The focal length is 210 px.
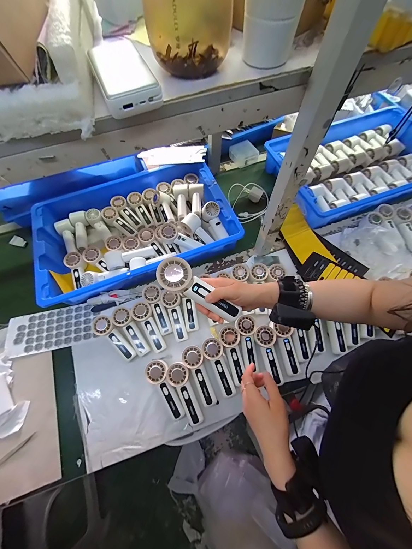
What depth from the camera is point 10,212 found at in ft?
2.756

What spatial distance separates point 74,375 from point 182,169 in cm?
79.6

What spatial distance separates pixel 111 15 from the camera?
39.5cm

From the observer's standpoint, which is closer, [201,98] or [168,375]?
[201,98]

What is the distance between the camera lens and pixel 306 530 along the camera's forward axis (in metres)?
0.281

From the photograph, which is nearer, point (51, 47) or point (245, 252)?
point (51, 47)

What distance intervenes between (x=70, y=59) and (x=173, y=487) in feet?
5.178

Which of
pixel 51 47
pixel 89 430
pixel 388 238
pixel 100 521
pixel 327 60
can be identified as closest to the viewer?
pixel 51 47

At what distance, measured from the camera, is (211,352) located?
0.590m

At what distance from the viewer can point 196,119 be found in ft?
1.089

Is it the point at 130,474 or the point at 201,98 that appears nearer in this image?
the point at 201,98

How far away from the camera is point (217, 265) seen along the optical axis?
75.1 centimetres

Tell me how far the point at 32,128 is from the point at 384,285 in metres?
0.577

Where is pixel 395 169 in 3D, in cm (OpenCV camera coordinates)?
(83.9, -46.4, 96.8)

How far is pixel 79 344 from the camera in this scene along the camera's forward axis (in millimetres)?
652

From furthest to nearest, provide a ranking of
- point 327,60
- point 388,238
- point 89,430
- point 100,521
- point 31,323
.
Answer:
point 100,521 → point 388,238 → point 31,323 → point 89,430 → point 327,60

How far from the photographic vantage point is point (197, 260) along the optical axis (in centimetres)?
72.8

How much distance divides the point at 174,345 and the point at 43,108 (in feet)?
1.882

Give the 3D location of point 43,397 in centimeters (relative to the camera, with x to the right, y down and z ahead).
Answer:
(-46.5, 35.3, 60.5)

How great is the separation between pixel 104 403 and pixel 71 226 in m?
0.635

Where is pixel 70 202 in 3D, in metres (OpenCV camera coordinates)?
(-0.532, -0.282, 0.839)

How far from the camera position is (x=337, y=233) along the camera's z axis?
2.714 ft

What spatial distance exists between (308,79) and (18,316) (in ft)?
3.210
